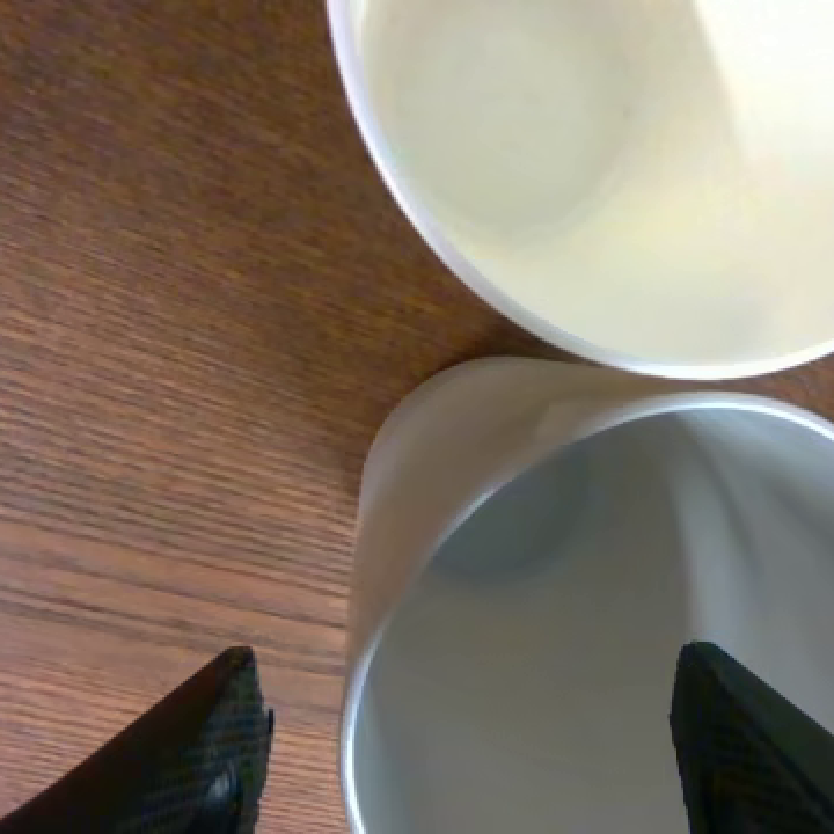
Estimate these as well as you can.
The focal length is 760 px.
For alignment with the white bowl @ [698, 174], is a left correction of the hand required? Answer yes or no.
no
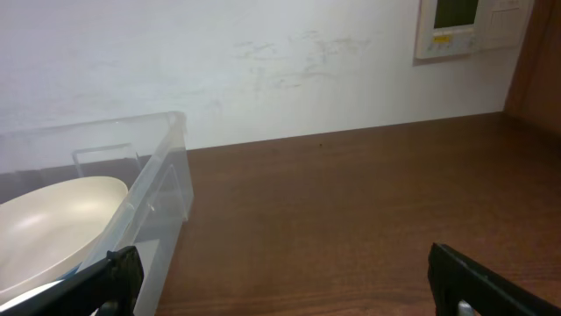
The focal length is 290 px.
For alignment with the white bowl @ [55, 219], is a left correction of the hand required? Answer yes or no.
yes
